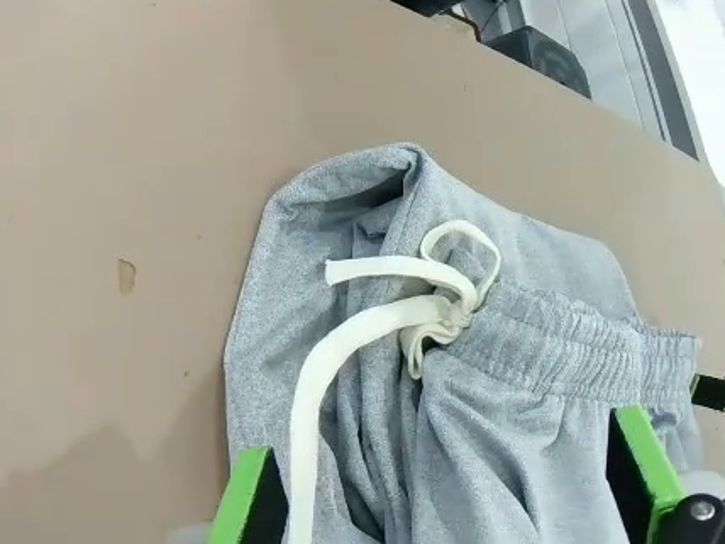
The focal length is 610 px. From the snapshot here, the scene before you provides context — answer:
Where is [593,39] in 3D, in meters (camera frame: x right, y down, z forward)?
(0.823, -0.811, 1.955)

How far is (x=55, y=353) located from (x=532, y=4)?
238.3 centimetres

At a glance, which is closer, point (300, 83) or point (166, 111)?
point (166, 111)

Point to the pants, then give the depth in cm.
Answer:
(502, 375), 24.7 cm

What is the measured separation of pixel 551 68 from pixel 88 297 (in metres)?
1.107

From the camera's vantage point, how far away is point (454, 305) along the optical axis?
0.827 feet

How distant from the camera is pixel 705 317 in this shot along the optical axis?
63.2cm

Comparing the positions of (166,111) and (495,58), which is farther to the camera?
(495,58)

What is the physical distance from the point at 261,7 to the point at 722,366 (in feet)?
2.207

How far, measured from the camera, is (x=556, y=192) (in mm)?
424

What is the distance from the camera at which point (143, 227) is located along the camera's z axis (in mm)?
214

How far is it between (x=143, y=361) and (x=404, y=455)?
106 mm

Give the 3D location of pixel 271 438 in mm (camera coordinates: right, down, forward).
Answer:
(-34, 63, 224)

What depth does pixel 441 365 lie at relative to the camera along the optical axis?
0.806 feet

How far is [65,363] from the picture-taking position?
18.6cm

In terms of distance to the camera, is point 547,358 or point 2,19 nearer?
point 2,19

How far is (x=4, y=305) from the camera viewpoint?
0.175m

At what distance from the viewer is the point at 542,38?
44.50 inches
